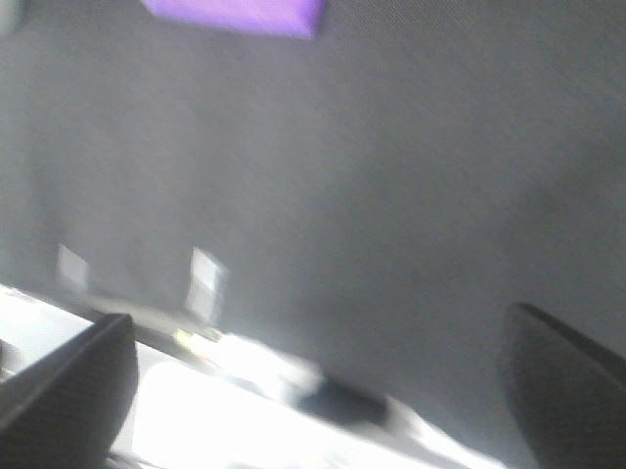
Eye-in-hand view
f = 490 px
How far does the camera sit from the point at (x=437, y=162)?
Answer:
Depth: 13.1 in.
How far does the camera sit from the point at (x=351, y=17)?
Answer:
Depth: 14.0 in.
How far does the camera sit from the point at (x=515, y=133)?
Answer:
Depth: 12.3 in.
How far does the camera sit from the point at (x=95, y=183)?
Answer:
Depth: 18.5 in.
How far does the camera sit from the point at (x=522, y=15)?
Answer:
Depth: 12.2 in.
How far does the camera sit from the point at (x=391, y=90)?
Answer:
Depth: 13.6 in.
